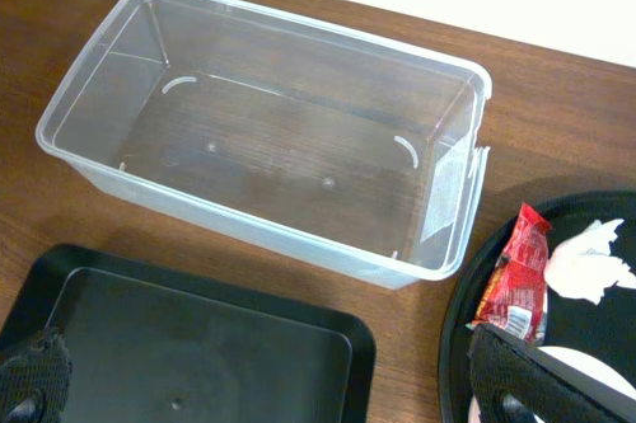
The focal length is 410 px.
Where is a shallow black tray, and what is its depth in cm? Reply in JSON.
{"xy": [204, 355], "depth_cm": 33.0}
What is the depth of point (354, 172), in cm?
39.9
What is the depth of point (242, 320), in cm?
34.0
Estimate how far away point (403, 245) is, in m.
0.371
